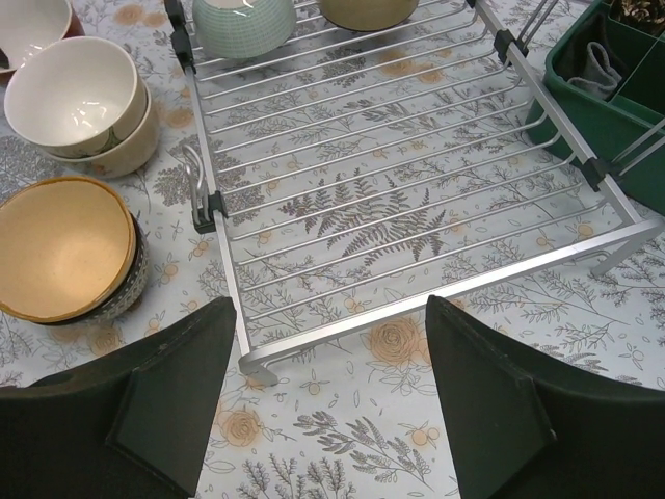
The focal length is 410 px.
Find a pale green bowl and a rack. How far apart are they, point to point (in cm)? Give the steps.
Pale green bowl: at (234, 28), depth ≈ 39.7 cm
Rack: at (372, 179), depth ≈ 40.5 cm
Gap across the image ≈ 20.0 cm
Depth gap = 40.5 - 39.7 = 0.8 cm
Total distance = √(gap across the image² + depth gap²) = √(20.0² + 0.8²) = 20.0 cm
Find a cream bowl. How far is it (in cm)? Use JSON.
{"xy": [77, 98], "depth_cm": 40.3}
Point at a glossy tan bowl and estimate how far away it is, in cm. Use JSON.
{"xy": [128, 156], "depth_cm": 38.3}
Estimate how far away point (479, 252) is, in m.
0.366
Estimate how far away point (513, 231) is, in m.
0.371
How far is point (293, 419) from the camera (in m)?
0.321
